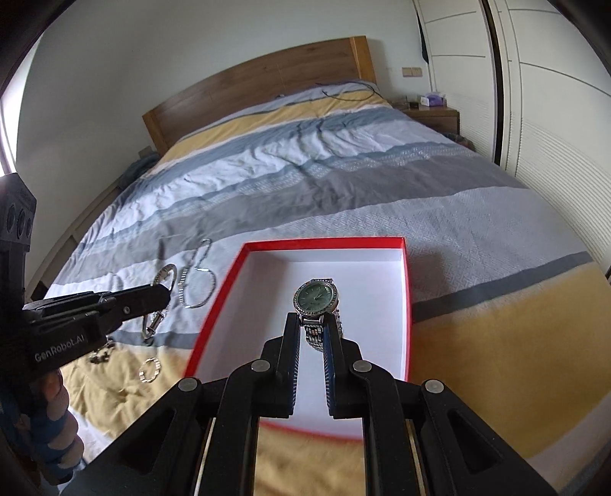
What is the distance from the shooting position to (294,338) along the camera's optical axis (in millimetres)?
101

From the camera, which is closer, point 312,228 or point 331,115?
point 312,228

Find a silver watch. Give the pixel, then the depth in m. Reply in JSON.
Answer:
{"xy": [315, 298], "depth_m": 0.137}

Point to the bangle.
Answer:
(163, 273)

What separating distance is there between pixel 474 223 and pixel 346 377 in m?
0.306

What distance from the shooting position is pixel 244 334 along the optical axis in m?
0.254

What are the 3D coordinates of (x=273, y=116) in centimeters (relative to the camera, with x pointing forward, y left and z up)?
(114.6, 21.2, 81.4)

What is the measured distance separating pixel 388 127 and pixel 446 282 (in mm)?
675

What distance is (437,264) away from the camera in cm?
24.5

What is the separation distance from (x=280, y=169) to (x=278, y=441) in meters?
0.557

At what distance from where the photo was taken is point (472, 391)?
144 mm

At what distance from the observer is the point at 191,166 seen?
94.8 centimetres

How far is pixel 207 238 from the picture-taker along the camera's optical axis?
41.9 cm

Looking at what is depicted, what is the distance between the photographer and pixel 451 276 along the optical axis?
0.229m

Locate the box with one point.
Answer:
[404, 290]

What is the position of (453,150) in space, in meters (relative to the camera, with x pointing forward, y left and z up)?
(0.443, -0.340, 0.260)

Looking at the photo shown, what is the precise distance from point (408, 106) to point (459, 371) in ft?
5.545

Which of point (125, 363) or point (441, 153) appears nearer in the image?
point (125, 363)

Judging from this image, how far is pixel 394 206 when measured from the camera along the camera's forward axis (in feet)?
1.100

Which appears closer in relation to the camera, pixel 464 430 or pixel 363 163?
pixel 464 430
